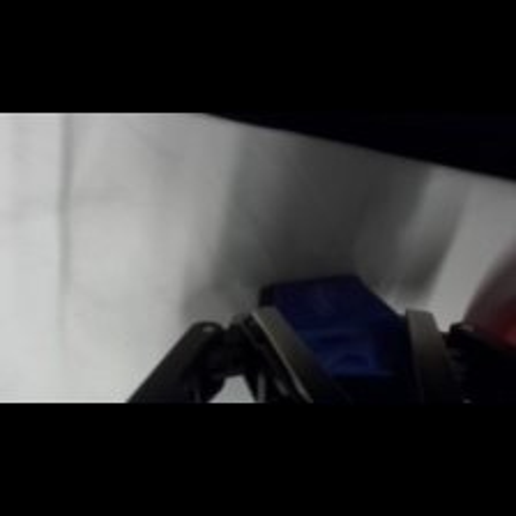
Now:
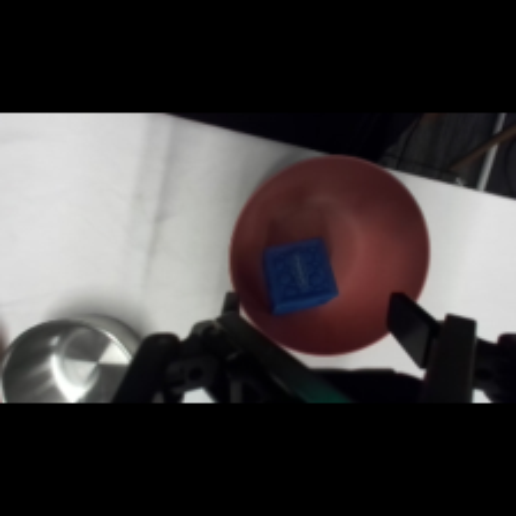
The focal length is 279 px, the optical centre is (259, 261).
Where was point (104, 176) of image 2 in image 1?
[231, 263]
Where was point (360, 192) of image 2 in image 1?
out of view
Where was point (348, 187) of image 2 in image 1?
out of view
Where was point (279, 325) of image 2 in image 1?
out of view
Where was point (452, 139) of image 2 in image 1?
out of view
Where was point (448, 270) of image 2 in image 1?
out of view
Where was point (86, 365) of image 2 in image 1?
out of view
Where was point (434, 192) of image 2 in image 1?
out of view
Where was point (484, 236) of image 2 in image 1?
out of view
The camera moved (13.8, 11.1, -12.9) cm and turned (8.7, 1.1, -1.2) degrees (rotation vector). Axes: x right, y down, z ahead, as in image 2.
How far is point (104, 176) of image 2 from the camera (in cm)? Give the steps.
Same point in image 1: (231, 263)
Lens distortion: small
Without the rotation = (231, 263) rotated by (-8.7, -1.1, 1.2) degrees = (225, 305)
Shift in y = 305 - 176 = 129 px
Pixels from centre = 305 - 261 = 44 px
Depth = (focal length * move down - pixels from centre * move ahead) / shift = (279 * 11.1 - 44 * (-12.9)) / 129 = (3096.9 - (-567.6)) / 129 = 3664.5 / 129 = 28.4 cm
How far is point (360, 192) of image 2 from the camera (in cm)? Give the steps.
Same point in image 1: out of view, so can't triangulate
Depth ≈ 26.9 cm
